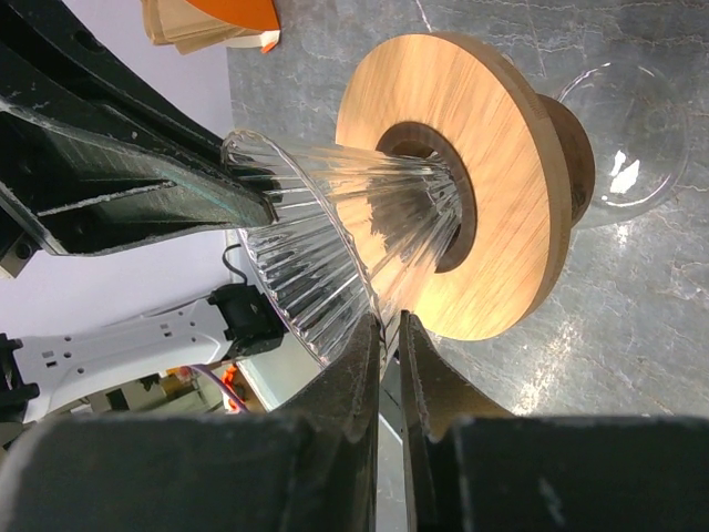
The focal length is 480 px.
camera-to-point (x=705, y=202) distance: 226 millimetres
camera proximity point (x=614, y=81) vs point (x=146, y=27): point (x=614, y=81)
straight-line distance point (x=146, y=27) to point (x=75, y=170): 414 millimetres
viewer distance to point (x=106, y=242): 193 millimetres
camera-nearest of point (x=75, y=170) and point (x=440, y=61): point (x=440, y=61)
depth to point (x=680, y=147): 228 millimetres
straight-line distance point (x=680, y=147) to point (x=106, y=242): 268 millimetres
